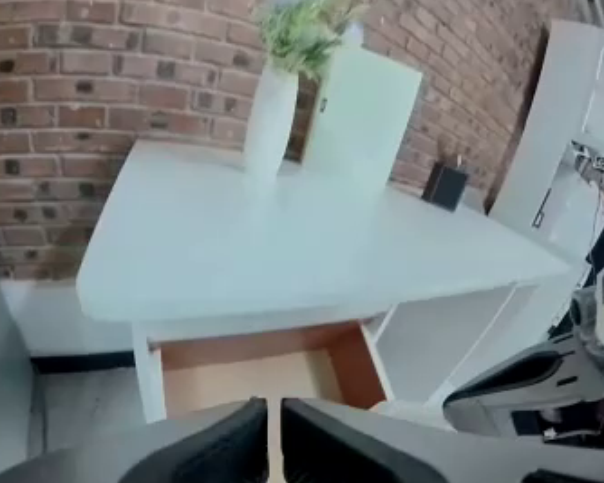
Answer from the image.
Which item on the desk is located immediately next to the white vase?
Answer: A pale, upright, rectangular panel or box is next to the vase.
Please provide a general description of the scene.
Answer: A white desk with an open, empty-looking drawer stands against a brick wall. On the desk are a white vase holding greenery, a pale upright panel or box, and a small dark box-like object. Dark gripper fingers are visible at the bottom edge, and part of some robotic equipment appears at the right.
How much farther away does the point at (x=433, y=136) sit than the point at (x=384, y=265)? I need it in centimeters. Answer in a sentence.
Answer: The point at (x=433, y=136) is 78.0 centimetres farther back.
Work out how far the point at (x=424, y=89) is from the brick wall at (x=152, y=31). I need it in centimeters. Tell me briefly.
Answer: Roughly 88.1 centimetres in a straight line.
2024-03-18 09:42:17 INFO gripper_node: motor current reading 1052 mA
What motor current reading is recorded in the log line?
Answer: The recorded motor current reading is 1052 mA.
Are the camera and the brick wall at (x=152, y=31) separated by more than 100 centimetres? (Y/N)
Answer: N
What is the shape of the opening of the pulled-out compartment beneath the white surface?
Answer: Roughly rectangular.
